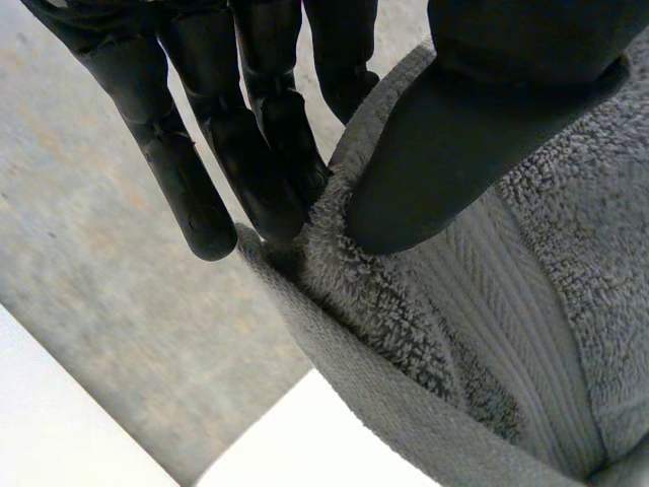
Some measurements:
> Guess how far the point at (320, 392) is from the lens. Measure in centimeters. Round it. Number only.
66
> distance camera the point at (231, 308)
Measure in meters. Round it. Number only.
0.71
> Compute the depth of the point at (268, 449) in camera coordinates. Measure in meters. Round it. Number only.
0.63
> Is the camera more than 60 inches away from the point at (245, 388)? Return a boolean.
false
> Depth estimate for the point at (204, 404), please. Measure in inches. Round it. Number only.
27
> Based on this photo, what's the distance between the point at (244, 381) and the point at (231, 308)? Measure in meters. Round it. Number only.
0.13
